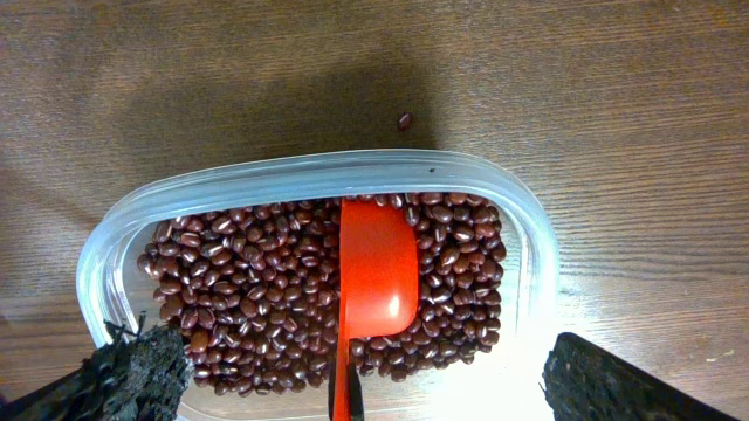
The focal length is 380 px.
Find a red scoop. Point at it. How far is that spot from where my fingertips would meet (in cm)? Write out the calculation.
Where the fingertips would meet: pixel (370, 348), depth ≈ 9.5 cm
Red scoop: pixel (377, 281), depth ≈ 13.6 cm
Forward = object depth - fingertip depth = 13.6 - 9.5 = 4.1 cm
Right of the fingertips ≈ 0.2 cm
Down from the fingertips ≈ -0.9 cm
Straight-line distance = √(forward² + right² + down²) = √(4.1² + 0.2² + (-0.9)²) = 4.2 cm
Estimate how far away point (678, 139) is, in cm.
18.7
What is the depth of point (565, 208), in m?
0.199
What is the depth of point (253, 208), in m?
0.144
